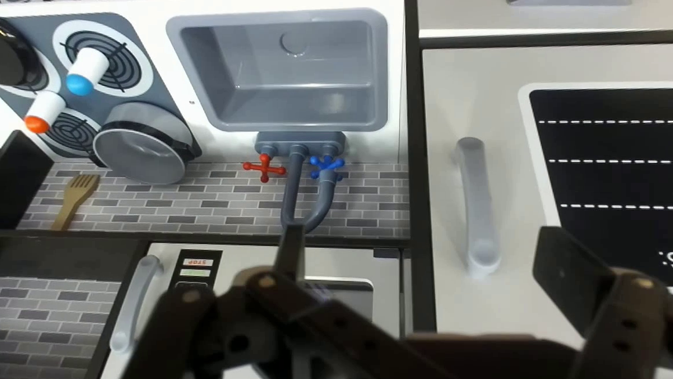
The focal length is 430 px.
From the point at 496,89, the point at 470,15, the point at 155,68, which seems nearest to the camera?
the point at 496,89

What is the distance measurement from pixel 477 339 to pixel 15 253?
64.2 cm

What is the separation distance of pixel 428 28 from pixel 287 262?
328 millimetres

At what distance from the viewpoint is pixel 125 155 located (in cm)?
62.4

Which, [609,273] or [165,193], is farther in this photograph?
[165,193]

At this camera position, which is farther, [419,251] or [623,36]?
[623,36]

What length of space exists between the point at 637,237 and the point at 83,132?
2.352 feet

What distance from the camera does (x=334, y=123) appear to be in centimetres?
58.7

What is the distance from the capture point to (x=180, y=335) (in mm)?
94

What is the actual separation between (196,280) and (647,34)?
479mm

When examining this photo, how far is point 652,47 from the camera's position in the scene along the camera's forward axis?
354 mm

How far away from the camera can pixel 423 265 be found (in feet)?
0.87

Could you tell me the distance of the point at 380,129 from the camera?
58.2cm

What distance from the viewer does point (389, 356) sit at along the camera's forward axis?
81 millimetres

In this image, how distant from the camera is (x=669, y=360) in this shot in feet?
0.37

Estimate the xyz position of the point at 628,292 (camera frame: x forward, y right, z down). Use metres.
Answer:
(0.108, 0.075, 0.026)

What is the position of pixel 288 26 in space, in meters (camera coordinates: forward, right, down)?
(0.562, -0.064, -0.214)
